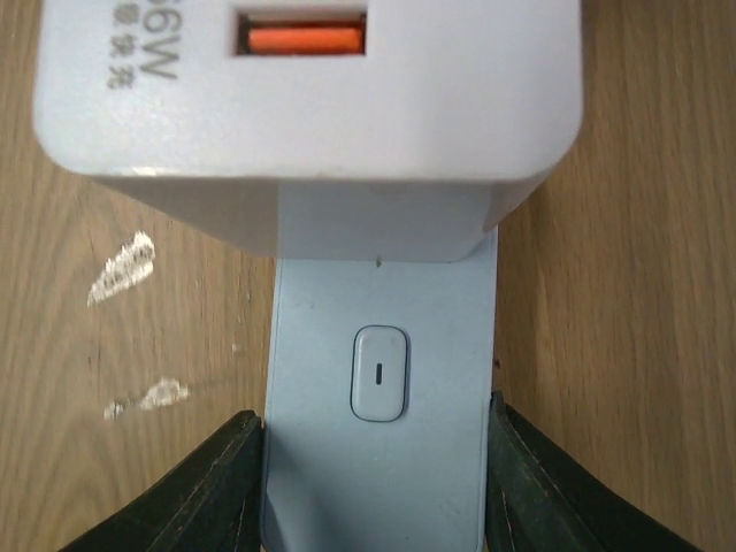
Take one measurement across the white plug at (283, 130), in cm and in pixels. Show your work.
Actual size ≈ 5.4 cm
Opposite edges: (37, 130), (577, 130)
Size in the image = 577 − 37 = 540 px
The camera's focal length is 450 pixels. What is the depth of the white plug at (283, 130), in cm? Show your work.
Distance = focal length × actual size / size in the image = 450 × 5.4 / 540 = 4.5 cm
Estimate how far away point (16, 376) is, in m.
0.12
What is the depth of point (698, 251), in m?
0.12
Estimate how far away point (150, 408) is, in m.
0.11
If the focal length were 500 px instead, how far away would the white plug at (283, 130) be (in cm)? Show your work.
Distance = focal length × actual size / size in the image = 500 × 5.4 / 540 = 5.0 cm
